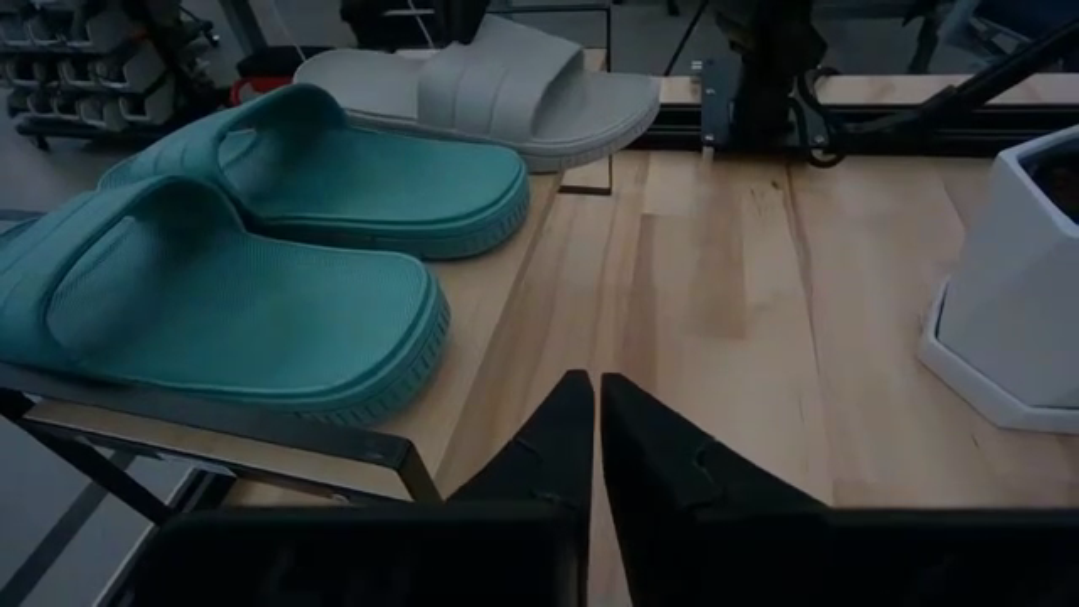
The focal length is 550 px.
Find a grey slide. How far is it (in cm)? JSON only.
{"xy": [503, 91], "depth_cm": 30.7}
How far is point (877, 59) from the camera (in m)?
2.32
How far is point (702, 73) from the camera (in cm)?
67.2
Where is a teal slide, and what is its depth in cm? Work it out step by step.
Pixel: (331, 184)
Edge pixels: (182, 129), (518, 225)
Apparent size = √((518 − 182)² + (225 − 129)²) = 349 px
Physical size ≈ 19.0 cm
Distance from the camera = focal length × physical size / apparent size = 550 × 19.0 / 349 = 29.9 cm
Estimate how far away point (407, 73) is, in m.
0.39
